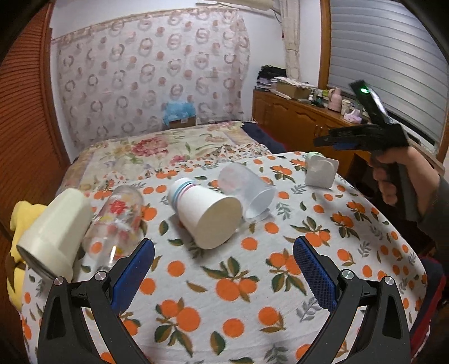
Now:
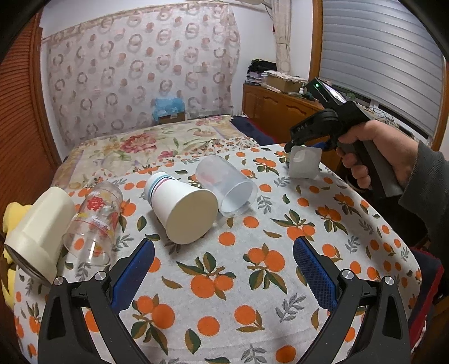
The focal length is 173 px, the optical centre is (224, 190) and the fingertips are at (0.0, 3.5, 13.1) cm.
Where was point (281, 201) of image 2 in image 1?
[299, 208]
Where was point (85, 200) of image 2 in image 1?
[106, 203]
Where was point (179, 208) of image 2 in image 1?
[209, 214]
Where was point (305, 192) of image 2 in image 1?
[320, 200]
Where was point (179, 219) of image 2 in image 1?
[208, 224]
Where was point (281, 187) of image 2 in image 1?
[298, 194]
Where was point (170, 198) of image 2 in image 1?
[198, 205]
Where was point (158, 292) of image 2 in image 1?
[183, 296]
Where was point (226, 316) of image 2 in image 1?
[251, 317]
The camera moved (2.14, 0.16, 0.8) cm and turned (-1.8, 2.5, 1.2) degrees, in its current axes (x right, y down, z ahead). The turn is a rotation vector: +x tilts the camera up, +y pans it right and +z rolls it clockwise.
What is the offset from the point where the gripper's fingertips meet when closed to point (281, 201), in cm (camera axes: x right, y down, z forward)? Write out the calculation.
Match in image 1: (299, 208)
Lens distortion: small
Without the rotation = (299, 208) rotated by (1.8, -2.5, -1.2) degrees = (290, 201)
Shift in x = 290 − 281 = 9 px, too small to triangulate
Depth by eye ≈ 26.5 cm
Right of the camera ≈ 9.2 cm
Down from the camera ≈ 1.7 cm
From the fingertips = (right, down, depth) − fingertips = (9.2, 1.7, 26.5) − (0.0, 3.5, 13.1) = (9.2, -1.8, 13.4) cm
Between the fingers? no
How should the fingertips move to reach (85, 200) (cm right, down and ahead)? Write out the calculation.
Match in image 1: (106, 203)
Lens distortion: too large to triangulate
Depth by eye ≈ 17.1 cm
Right of the camera ≈ -18.1 cm
Down from the camera ≈ 1.3 cm
From the fingertips = (right, down, depth) − fingertips = (-18.1, 1.3, 17.1) − (0.0, 3.5, 13.1) = (-18.1, -2.2, 4.0) cm
Between the fingers? no
